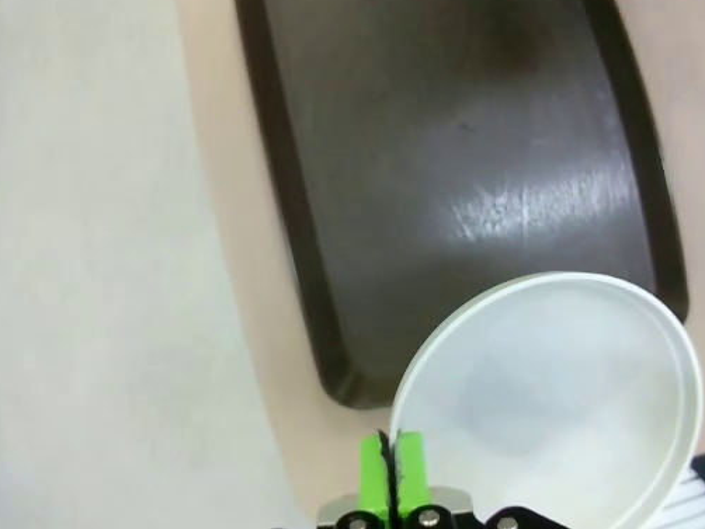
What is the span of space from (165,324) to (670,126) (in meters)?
1.300

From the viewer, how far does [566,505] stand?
0.509ft

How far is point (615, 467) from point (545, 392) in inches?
1.58

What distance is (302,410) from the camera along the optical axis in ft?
1.342

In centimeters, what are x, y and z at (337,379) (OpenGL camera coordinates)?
(-1.2, -8.8, -38.3)

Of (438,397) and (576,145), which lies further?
(576,145)

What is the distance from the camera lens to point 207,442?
4.441 feet

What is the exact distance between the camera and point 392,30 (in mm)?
367

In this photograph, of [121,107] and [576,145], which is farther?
[121,107]

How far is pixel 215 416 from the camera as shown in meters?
1.340

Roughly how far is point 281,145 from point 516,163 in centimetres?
17.6

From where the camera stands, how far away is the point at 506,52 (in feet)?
1.156

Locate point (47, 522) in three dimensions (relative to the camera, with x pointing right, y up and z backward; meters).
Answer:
(-1.187, -0.988, -1.537)

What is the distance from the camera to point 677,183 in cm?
33.9

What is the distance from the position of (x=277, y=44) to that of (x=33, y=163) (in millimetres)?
1425

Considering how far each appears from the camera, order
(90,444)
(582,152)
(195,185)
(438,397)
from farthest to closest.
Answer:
1. (90,444)
2. (195,185)
3. (582,152)
4. (438,397)

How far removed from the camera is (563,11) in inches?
13.42

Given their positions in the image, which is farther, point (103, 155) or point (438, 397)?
point (103, 155)

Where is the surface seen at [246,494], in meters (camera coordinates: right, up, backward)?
(-0.309, -0.661, -1.347)

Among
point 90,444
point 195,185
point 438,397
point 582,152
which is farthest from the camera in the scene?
point 90,444

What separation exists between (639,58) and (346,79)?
0.236 m

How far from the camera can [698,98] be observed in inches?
12.97

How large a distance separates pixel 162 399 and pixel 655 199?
1.367 meters
